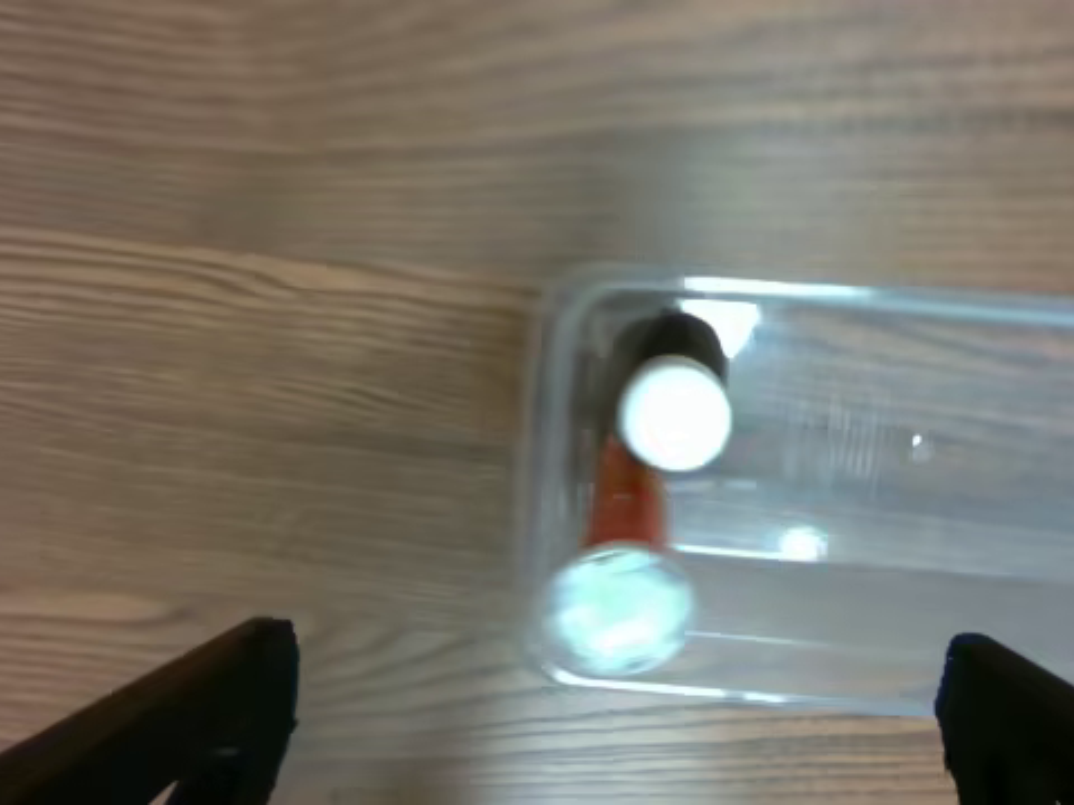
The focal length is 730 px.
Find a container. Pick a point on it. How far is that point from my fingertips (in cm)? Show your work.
Where the fingertips would meet: pixel (610, 662), depth: about 9.5 cm
Container: pixel (1019, 468), depth: about 31.7 cm
Forward = object depth - fingertip depth = 31.7 - 9.5 = 22.2 cm
Right of the fingertips: about 17.7 cm
Down from the fingertips: about -0.6 cm
Straight-line distance = sqrt(forward^2 + right^2 + down^2) = sqrt(22.2^2 + 17.7^2 + (-0.6)^2) = 28.4 cm
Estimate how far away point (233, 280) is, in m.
0.303
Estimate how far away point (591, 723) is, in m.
0.342
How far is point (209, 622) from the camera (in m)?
0.333
